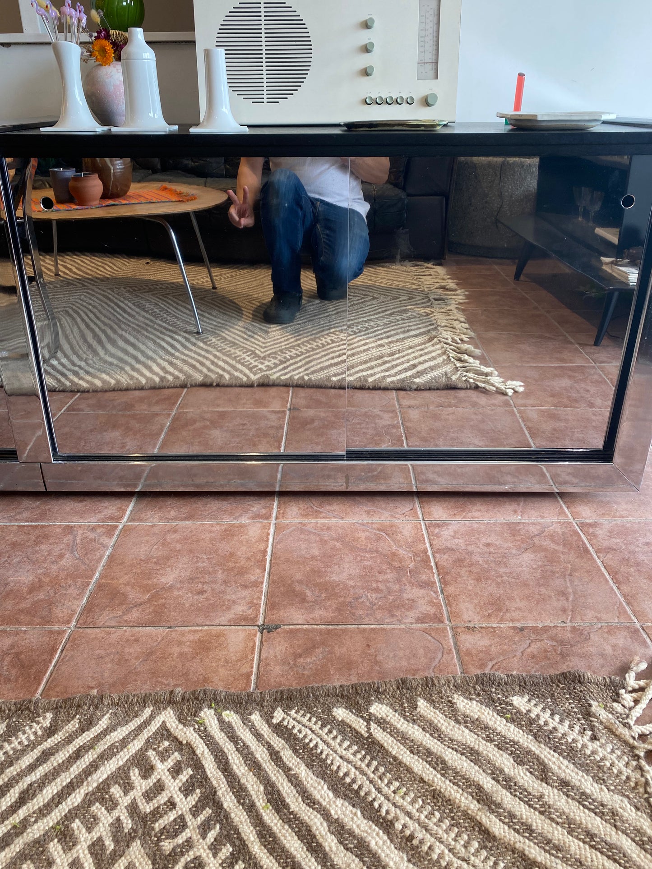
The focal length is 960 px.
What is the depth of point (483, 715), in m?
1.434
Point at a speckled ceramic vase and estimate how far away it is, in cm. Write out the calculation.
Pixel: (106, 93)
Edge pixels: (100, 63), (110, 126)
Size in the image = sqrt((110 - 100)**2 + (126 - 63)**2) = 64 px
Physical size ~ 12.3 cm
Distance from the camera = focal length * physical size / size in the image = 960 * 12.3 / 64 = 184.5 cm
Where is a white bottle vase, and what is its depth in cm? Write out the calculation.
Pixel: (141, 88)
Edge pixels: (134, 27), (145, 131)
Size in the image = sqrt((145 - 134)**2 + (131 - 27)**2) = 105 px
Physical size ~ 19.3 cm
Distance from the camera = focal length * physical size / size in the image = 960 * 19.3 / 105 = 176.5 cm
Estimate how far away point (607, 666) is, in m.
1.528
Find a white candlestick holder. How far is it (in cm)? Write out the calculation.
Pixel: (217, 97)
Edge pixels: (213, 48), (220, 132)
Size in the image = sqrt((220 - 213)**2 + (132 - 48)**2) = 84 px
Physical size ~ 15.3 cm
Distance from the camera = focal length * physical size / size in the image = 960 * 15.3 / 84 = 174.9 cm
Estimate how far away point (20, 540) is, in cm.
182.5
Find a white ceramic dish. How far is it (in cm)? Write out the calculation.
Pixel: (556, 119)
Edge pixels: (497, 117), (613, 119)
Size in the image = sqrt((613 - 497)**2 + (119 - 117)**2) = 116 px
Physical size ~ 20.5 cm
Distance from the camera = focal length * physical size / size in the image = 960 * 20.5 / 116 = 169.7 cm
